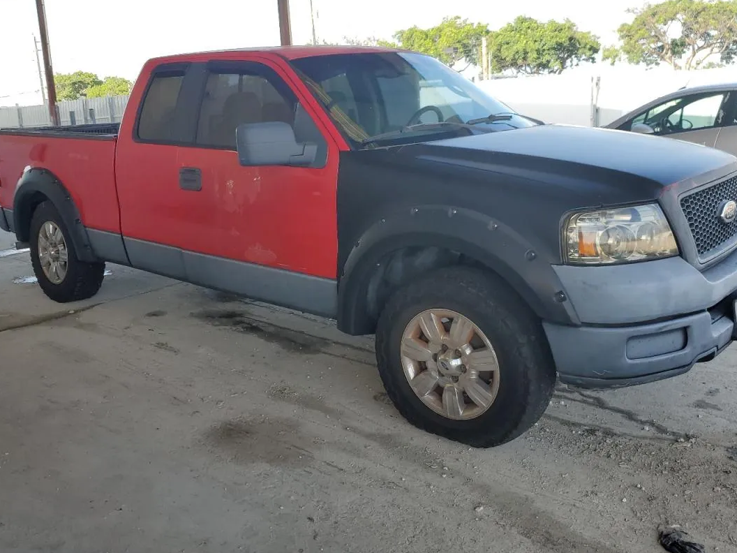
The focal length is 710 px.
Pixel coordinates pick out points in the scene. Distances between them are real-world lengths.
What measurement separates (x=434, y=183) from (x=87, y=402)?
2.30 m

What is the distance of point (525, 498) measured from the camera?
2.94 metres

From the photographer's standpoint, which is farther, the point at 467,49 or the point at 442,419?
the point at 467,49

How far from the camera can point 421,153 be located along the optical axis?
3356mm

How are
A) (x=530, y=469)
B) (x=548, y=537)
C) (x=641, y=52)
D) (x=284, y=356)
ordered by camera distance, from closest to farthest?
(x=548, y=537), (x=530, y=469), (x=284, y=356), (x=641, y=52)

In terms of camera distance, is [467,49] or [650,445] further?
[467,49]

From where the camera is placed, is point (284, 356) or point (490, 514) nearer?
point (490, 514)

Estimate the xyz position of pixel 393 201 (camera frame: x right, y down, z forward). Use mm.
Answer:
(118, -351, 3323)

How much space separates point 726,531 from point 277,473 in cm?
178

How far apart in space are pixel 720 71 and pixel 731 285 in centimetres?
1690

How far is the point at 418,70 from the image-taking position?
435cm

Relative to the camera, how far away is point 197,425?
3626 millimetres

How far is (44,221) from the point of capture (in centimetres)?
566

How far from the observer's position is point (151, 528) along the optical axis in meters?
2.77

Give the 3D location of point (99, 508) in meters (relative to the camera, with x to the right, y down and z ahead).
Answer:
(-1.11, 0.95, 2.91)

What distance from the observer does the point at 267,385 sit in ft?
13.5

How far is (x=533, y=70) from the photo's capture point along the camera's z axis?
141ft

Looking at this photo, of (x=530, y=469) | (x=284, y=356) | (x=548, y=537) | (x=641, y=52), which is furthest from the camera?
(x=641, y=52)

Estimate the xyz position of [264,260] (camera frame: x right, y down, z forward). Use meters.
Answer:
(-0.59, -0.09, 4.01)

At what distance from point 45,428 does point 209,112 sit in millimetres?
2048

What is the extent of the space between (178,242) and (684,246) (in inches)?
117

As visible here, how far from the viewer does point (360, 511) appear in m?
2.86

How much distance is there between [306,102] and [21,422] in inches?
89.1
